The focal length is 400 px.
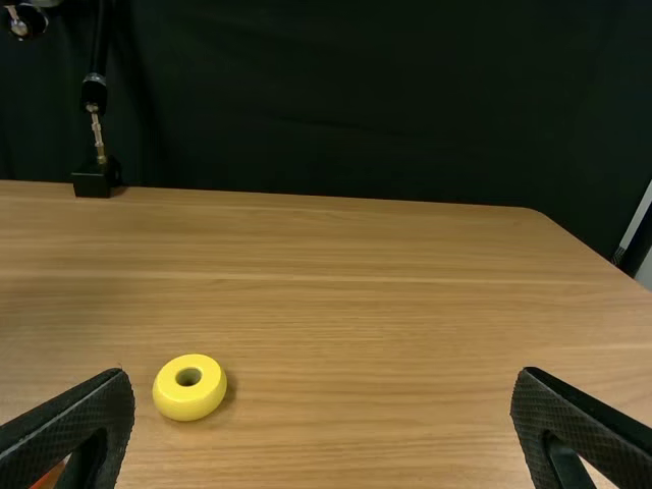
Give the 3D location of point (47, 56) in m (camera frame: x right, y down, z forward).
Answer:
(-0.398, -0.279, 0.572)

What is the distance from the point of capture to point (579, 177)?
28.73 inches

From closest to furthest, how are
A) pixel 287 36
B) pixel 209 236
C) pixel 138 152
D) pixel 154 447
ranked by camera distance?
pixel 154 447 → pixel 209 236 → pixel 287 36 → pixel 138 152

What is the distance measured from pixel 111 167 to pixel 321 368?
45.2 centimetres

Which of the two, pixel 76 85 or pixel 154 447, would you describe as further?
pixel 76 85

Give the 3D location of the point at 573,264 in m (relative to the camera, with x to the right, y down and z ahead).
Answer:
(0.333, 0.024, 0.514)

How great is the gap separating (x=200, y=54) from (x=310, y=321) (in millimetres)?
466

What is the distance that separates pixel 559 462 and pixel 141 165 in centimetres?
71.1

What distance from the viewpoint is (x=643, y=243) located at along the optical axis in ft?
2.249

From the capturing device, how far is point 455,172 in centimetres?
71.1

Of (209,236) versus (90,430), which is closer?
(90,430)

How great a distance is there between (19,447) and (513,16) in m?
0.752

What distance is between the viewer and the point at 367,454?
25.6 centimetres

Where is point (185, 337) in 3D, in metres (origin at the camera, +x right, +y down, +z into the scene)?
(-0.112, 0.077, 0.332)

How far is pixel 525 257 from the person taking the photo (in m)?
0.518

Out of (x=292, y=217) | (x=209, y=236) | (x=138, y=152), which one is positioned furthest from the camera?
(x=138, y=152)

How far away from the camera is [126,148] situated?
655mm

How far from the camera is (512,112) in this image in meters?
0.669

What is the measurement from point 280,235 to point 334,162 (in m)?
0.241

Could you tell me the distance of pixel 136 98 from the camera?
622 millimetres

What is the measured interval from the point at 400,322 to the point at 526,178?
501mm

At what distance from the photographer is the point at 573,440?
0.073 m
